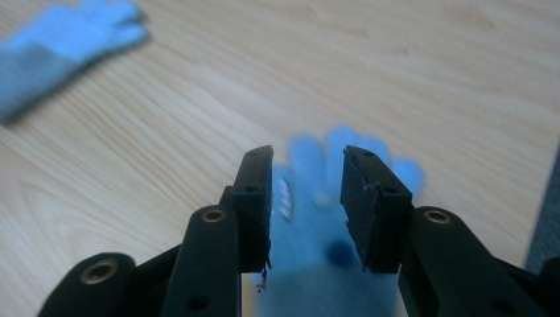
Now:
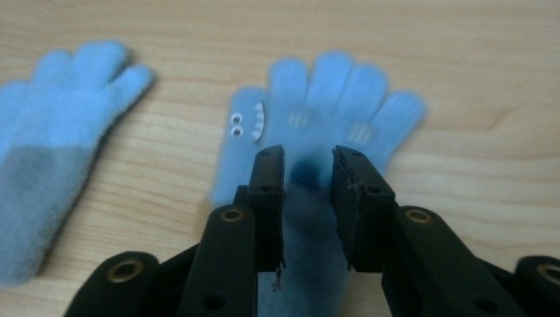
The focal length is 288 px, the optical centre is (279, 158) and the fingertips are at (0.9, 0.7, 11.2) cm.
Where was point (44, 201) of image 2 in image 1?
[32, 83]
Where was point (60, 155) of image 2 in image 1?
[56, 59]
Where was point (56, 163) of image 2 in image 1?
[52, 62]
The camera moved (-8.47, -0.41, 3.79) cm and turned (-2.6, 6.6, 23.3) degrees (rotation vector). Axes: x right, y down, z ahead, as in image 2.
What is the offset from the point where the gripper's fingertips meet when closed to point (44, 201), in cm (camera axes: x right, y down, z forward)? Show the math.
Match in image 1: (32, 83)
Lens distortion: small
Without the rotation = (32, 83) rotated by (2.6, -6.6, -23.3) degrees = (-47, 184)
Disparity in x = -47 − 44 = -91 px
Pixels from centre = -47 − 279 = -326 px
Depth = (focal length × move right − pixels from centre × move ahead) / disparity = (288 × (-8.47) − (-326) × 3.79) / (-91) = (-2439.36 − (-1235.54)) / (-91) = -1203.82 / (-91) = 13.2 cm
Right of the camera = (x − centre x) × depth / focal length = (44 − 279) × 13.2 / 288 = -10.8 cm
Down from the camera = (y − centre y) × depth / focal length = (201 − 158) × 13.2 / 288 = 2.0 cm
From the fingertips = (right, down, depth) − fingertips = (-10.8, 2.0, 13.2) − (0.9, 0.7, 11.2) = (-11.7, 1.3, 2.0) cm
If I closed now, would that point be between the fingertips? no
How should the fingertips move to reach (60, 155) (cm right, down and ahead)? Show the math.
Match in image 1: (56, 59)
Lens distortion: small
Without the rotation = (56, 59) rotated by (2.6, -6.6, -23.3) degrees = (-32, 149)
Disparity in x = -32 − 60 = -92 px
Pixels from centre = -32 − 279 = -311 px
Depth = (focal length × move right − pixels from centre × move ahead) / disparity = (288 × (-8.47) − (-311) × 3.79) / (-92) = (-2439.36 − (-1178.69)) / (-92) = -1260.67 / (-92) = 13.7 cm
Right of the camera ≈ -10.6 cm
Down from the camera ≈ -0.1 cm
From the fingertips = (right, down, depth) − fingertips = (-10.6, -0.1, 13.7) − (0.9, 0.7, 11.2) = (-11.5, -0.8, 2.5) cm
If I closed now, would that point be between the fingertips? no
